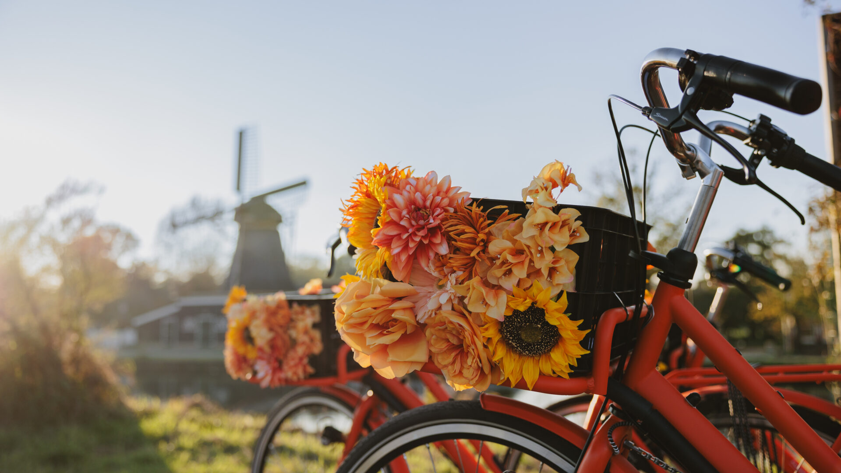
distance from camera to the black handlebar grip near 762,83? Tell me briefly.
It's roughly 53.1 centimetres from the lens.

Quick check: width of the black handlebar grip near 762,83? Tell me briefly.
That'd be about 3.3 centimetres.

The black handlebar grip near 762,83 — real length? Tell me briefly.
I'd guess 12.5 centimetres.

